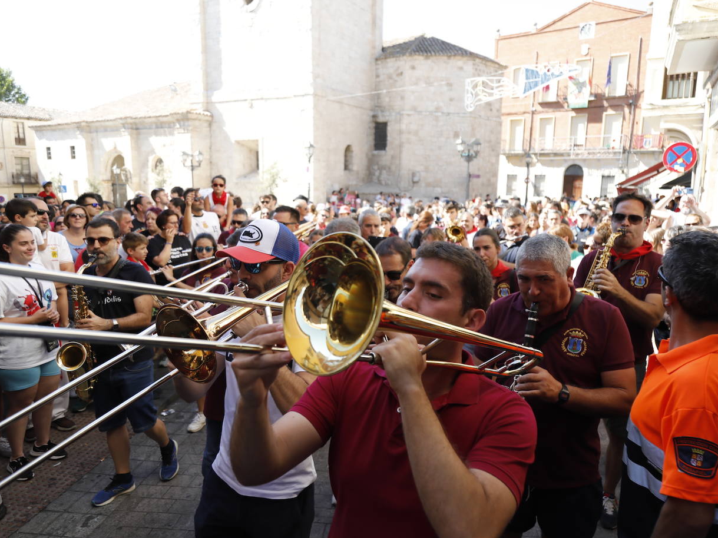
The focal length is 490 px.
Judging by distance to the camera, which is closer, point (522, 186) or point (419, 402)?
point (419, 402)

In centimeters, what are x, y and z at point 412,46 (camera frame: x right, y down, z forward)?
(320, -1340, 2951)

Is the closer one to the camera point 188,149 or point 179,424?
point 179,424

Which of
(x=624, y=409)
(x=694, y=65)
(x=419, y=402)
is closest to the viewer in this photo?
(x=419, y=402)

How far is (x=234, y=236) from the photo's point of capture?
3102 mm

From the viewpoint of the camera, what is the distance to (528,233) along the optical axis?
801 centimetres

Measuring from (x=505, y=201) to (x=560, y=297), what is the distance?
15078mm

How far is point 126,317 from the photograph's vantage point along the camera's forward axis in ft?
12.6

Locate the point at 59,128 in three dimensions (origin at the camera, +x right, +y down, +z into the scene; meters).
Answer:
(-20.07, -9.47, 33.26)

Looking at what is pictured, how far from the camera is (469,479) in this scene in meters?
1.31

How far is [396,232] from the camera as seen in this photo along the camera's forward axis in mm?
9965

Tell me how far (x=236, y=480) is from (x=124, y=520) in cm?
195

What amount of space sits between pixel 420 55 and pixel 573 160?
11800 mm

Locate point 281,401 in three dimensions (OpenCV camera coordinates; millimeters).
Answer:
(-315, 543, 2012)

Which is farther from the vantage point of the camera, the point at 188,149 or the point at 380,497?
the point at 188,149

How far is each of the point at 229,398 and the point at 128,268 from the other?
222cm

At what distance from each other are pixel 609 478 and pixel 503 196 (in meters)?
29.1

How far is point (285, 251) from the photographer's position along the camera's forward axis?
2.60 metres

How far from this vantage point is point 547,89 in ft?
104

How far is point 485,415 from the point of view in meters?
1.58

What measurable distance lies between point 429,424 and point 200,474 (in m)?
3.45

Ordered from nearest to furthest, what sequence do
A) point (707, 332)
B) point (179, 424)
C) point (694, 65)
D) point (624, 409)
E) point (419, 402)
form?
point (419, 402) < point (707, 332) < point (624, 409) < point (179, 424) < point (694, 65)

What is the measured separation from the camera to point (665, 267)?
6.43 ft
